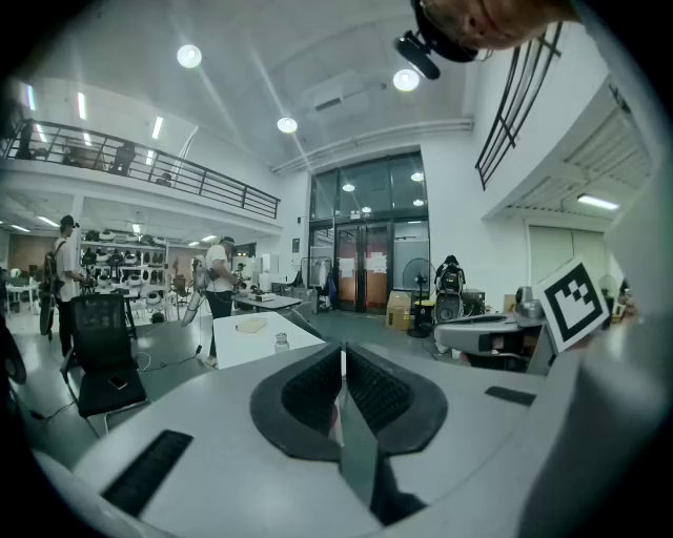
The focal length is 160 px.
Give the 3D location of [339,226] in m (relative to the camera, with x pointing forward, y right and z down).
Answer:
(4.254, -0.040, -1.119)

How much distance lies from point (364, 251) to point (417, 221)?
1.505 m

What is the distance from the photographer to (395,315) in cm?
287.7

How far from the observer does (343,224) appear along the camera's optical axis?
165.50 inches

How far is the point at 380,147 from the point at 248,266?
5.128 meters

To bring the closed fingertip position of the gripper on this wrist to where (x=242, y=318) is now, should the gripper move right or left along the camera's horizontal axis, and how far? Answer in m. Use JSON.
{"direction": "left", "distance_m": 0.863}

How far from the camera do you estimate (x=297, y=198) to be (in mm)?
4573

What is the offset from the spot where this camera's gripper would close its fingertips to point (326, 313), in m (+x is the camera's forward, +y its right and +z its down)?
(3.821, -0.365, 1.127)

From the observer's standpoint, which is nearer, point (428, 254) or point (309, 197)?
point (428, 254)

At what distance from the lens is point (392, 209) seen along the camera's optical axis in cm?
369.2

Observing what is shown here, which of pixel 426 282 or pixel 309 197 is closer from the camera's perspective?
pixel 426 282

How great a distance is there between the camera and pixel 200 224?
298.6 centimetres

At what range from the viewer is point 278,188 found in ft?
15.790

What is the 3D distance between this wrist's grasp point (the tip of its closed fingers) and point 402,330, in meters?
3.185

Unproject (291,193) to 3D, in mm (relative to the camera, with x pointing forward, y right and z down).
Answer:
(4665, -1548, -2338)

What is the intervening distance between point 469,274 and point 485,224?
1124 millimetres

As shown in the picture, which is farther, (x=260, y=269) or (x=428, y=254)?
(x=260, y=269)

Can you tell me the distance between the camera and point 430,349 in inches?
82.72

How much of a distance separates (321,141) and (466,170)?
3.681 m

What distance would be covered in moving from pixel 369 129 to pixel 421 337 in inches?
189.45

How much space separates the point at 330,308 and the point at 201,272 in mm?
3104

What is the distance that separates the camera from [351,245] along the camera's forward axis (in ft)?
13.462

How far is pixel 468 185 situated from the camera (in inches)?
105.40

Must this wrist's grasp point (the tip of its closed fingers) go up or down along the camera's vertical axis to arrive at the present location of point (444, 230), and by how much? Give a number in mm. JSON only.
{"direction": "up", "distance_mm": 827}

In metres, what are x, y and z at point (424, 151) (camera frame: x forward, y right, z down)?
(3.046, 1.997, -2.768)
